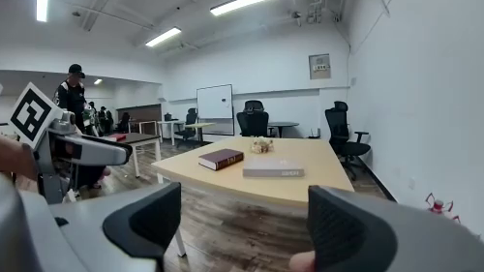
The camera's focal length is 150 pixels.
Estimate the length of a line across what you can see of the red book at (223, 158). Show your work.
True size ~ 24.4 cm
Edge pixels: (201, 165), (243, 153)
Size in pixels = sqrt((243 - 201)**2 + (165 - 153)**2) = 44 px
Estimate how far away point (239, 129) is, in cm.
382.5
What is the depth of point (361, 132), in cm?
195.2
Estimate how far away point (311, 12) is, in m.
2.512
